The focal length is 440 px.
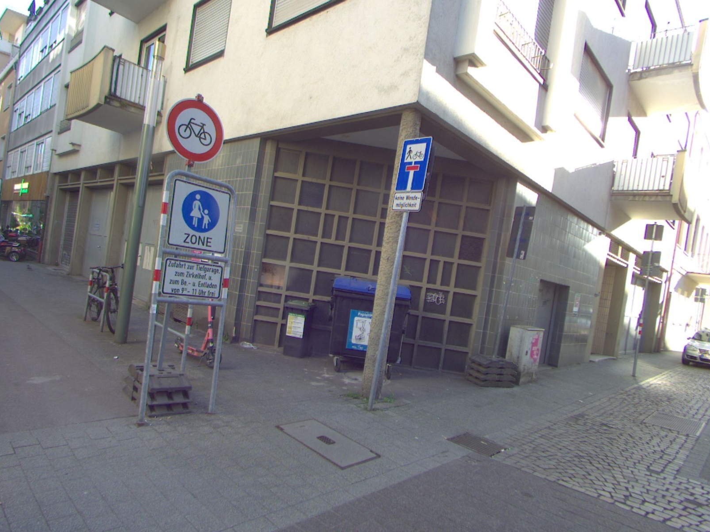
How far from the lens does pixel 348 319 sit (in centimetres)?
681

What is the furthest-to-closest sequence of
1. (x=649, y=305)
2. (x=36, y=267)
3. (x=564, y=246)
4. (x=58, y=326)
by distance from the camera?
(x=649, y=305), (x=36, y=267), (x=564, y=246), (x=58, y=326)

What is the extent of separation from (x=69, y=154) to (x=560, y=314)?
17.5 metres

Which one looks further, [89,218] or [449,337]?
[89,218]

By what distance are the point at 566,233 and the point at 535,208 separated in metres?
1.93

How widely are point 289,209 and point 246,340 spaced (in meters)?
2.40

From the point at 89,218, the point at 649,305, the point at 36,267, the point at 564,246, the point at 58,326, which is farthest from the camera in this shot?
the point at 649,305

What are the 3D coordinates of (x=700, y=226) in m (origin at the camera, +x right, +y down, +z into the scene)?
(19.85, -2.15, 26.20)

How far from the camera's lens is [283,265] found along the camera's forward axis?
309 inches

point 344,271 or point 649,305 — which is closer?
point 344,271

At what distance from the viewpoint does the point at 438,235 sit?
8.01 meters

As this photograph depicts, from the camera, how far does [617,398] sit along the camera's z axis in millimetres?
8467

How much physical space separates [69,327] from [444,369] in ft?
21.5

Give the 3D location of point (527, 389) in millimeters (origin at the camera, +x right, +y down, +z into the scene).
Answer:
(3045, 2098, 7826)

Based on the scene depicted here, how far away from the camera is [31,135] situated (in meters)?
21.2

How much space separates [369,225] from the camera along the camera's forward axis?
7963 millimetres

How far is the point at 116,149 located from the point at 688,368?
20.5 meters

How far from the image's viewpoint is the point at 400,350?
687cm

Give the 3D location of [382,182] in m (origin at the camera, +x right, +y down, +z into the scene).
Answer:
(0.49, -1.44, 7.95)

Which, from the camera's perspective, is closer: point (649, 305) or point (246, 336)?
point (246, 336)

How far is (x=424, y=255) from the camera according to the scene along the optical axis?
797cm

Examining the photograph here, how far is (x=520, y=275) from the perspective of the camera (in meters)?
8.48

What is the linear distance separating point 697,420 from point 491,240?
4.40 metres
